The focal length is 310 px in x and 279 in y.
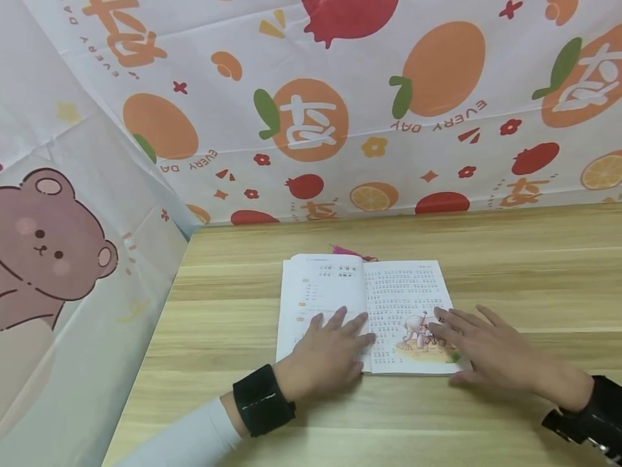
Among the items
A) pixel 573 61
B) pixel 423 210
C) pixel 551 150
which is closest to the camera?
pixel 573 61

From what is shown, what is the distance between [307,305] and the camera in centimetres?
52.7

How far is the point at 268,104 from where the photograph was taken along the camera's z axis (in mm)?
456

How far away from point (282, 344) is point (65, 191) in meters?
0.394

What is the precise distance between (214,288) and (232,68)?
42.2 centimetres

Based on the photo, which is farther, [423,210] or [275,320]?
[423,210]

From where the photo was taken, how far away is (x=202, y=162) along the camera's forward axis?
552mm

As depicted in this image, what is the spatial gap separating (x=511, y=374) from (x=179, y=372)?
45.8cm

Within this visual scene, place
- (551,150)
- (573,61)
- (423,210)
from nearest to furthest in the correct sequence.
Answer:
(573,61), (551,150), (423,210)

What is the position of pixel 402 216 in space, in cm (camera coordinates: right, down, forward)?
(20.7, -4.4, 69.7)

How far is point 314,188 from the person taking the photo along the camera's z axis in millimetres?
613

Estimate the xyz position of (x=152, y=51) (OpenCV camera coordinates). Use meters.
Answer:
(-0.208, -0.264, 0.392)

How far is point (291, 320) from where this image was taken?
515mm

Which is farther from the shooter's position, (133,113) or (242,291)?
(242,291)

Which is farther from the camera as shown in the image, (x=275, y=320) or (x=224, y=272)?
(x=224, y=272)

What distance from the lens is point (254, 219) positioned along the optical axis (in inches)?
27.67

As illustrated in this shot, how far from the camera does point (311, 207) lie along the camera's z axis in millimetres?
667

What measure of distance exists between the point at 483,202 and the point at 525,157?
131 mm

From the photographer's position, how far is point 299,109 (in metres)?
0.467

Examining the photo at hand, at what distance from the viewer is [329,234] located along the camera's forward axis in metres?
0.676

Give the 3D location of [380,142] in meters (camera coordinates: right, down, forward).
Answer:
(0.118, -0.171, 0.521)

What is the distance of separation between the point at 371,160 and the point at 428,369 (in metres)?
0.382

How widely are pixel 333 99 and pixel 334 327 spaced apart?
0.374 m
